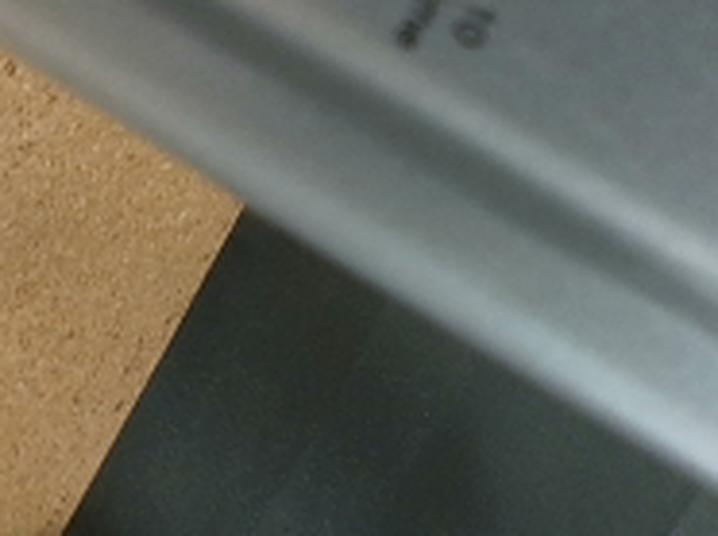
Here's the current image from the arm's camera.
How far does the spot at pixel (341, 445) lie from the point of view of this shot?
That's 44.9 cm.

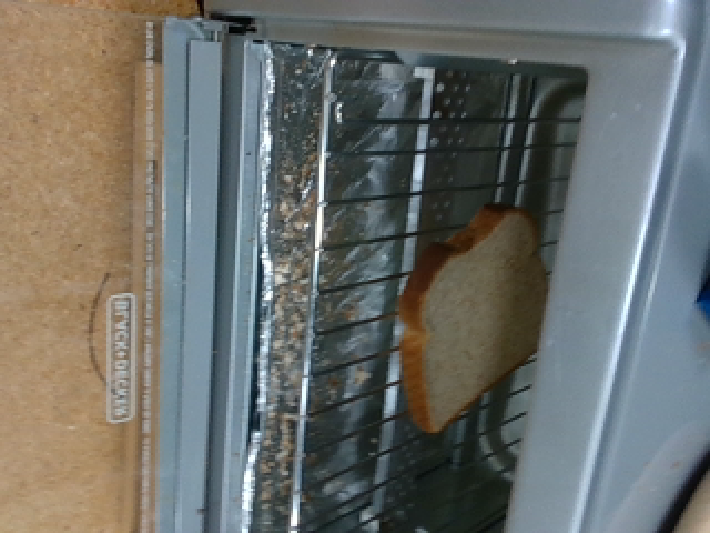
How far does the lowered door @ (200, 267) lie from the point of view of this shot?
That's 30.0 cm.

